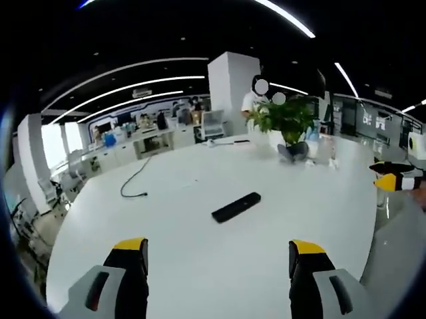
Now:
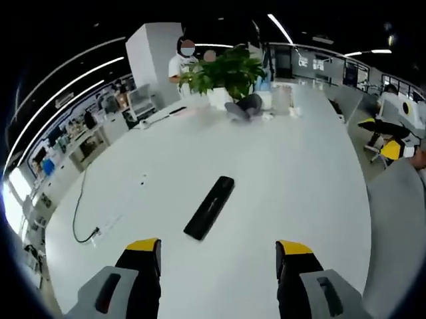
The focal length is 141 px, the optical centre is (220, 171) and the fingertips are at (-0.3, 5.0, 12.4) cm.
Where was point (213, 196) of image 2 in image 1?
[243, 201]
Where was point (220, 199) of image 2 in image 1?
[248, 204]
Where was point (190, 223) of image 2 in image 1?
[219, 210]
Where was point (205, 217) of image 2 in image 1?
[233, 210]
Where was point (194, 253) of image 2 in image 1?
[213, 230]
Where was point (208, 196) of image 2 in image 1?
[239, 199]
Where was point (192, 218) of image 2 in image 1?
[222, 208]
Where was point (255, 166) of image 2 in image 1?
[282, 194]
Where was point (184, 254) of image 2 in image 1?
[203, 227]
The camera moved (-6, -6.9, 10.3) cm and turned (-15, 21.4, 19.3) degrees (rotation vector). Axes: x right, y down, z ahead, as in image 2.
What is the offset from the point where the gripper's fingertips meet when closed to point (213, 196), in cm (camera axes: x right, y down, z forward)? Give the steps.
In image 1: (243, 201)
Lens distortion: small
Without the rotation = (243, 201) rotated by (15, -21.4, -19.3) degrees = (193, 164)
Disparity in y = 164 - 196 = -32 px
Pixels from centre = 164 - 171 = -7 px
Depth = (focal length * move down - pixels from centre * move ahead) / disparity = (141 * (-6.9) - (-7) * 10.3) / (-32) = (-972.9 - (-72.1)) / (-32) = -900.8 / (-32) = 28.1 cm
Right of the camera = (x - centre x) * depth / focal length = (213 - 220) * 28.1 / 141 = -1.4 cm
Down from the camera = (y - centre y) * depth / focal length = (196 - 171) * 28.1 / 141 = 5.0 cm
Offset = (right, down, depth) - fingertips = (-1.4, 5.0, 28.1) - (-0.3, 5.0, 12.4) = (-1.1, 0.0, 15.7) cm
Between the fingers? no
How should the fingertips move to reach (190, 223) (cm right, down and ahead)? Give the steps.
In image 1: (219, 210)
Lens distortion: small
Without the rotation = (219, 210) rotated by (15, -21.4, -19.3) degrees = (173, 181)
Disparity in y = 181 - 223 = -42 px
Pixels from centre = 181 - 171 = 10 px
Depth = (focal length * move down - pixels from centre * move ahead) / disparity = (141 * (-6.9) - 10 * 10.3) / (-42) = (-972.9 - 103) / (-42) = -1075.9 / (-42) = 25.6 cm
Right of the camera ≈ -6.0 cm
Down from the camera ≈ 10.2 cm
Offset = (right, down, depth) - fingertips = (-6.0, 10.2, 25.6) - (-0.3, 5.0, 12.4) = (-5.7, 5.2, 13.2) cm
Between the fingers? no
